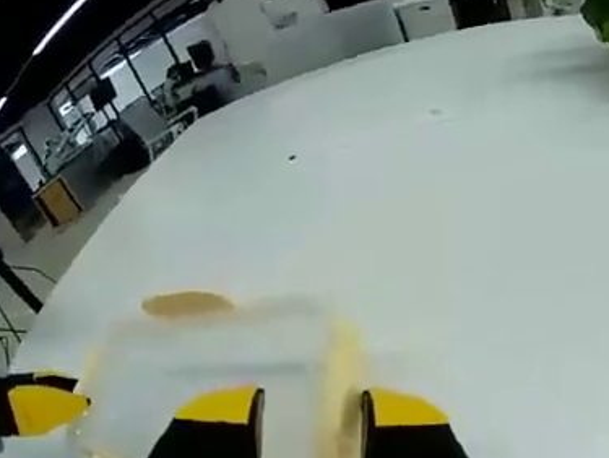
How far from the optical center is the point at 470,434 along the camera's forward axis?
137 mm

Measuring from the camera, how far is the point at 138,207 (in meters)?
0.636

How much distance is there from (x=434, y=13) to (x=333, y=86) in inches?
77.57

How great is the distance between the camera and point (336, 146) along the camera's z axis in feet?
1.500

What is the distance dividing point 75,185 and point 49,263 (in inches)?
51.60

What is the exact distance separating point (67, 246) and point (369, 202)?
12.498 ft

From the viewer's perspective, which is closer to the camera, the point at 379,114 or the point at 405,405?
the point at 405,405

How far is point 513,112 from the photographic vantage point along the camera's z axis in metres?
0.351

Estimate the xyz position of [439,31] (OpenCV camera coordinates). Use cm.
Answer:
(98.4, -144.5, 206.1)

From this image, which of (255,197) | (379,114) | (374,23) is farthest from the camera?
(374,23)

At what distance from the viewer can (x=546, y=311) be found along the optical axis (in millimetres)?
167

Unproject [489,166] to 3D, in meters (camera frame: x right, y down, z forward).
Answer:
(0.180, -0.061, 0.295)

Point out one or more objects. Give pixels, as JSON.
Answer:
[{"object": "yellow latch", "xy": [189, 302]}, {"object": "container", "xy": [216, 371]}]

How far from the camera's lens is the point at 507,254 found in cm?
21.2

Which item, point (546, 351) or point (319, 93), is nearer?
point (546, 351)

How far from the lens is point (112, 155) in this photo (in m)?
4.073

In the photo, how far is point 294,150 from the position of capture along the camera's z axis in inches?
20.12

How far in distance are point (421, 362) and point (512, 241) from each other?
0.115 metres
